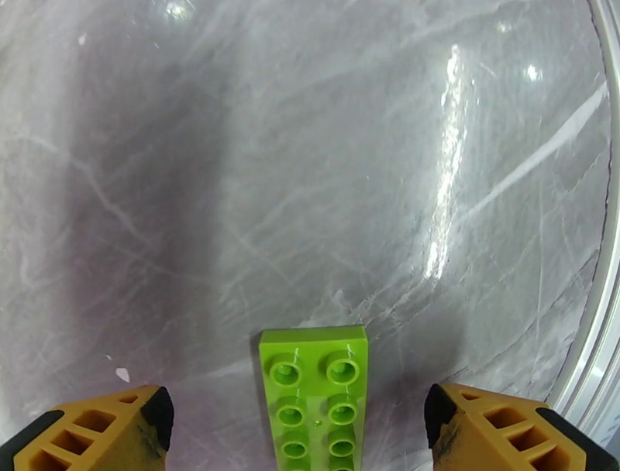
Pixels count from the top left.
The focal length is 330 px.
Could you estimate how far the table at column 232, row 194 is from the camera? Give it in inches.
3.6 in
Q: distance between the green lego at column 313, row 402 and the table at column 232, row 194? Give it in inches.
2.6 in
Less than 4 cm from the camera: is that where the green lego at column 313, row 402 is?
no
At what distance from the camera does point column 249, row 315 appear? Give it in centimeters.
9.8 cm
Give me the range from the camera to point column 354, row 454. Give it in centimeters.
9.6 cm
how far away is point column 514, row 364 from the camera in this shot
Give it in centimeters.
10.0 cm
